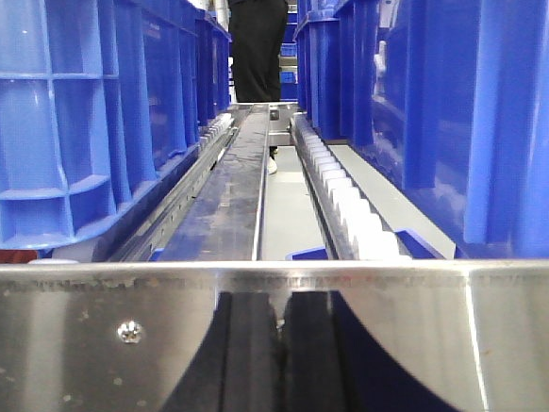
For the spot at pixel x=348, y=182 versus the spot at pixel x=105, y=73, the deeper object is the spot at pixel x=348, y=182.
Comparing the spot at pixel x=92, y=7 and the spot at pixel x=376, y=64, the more distant object is the spot at pixel x=376, y=64.
The spot at pixel x=323, y=263 lies at roughly 17.4 cm from the camera.
